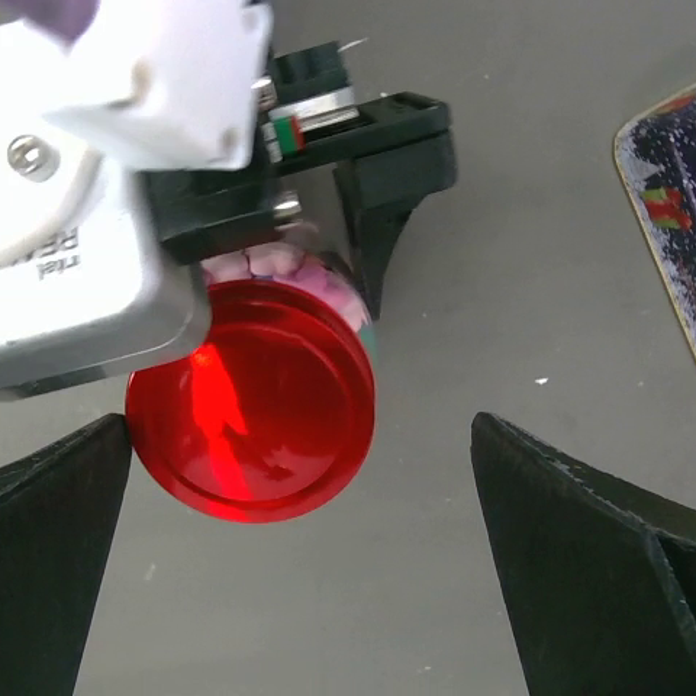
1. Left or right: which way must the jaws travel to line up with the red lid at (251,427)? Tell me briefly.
Left!
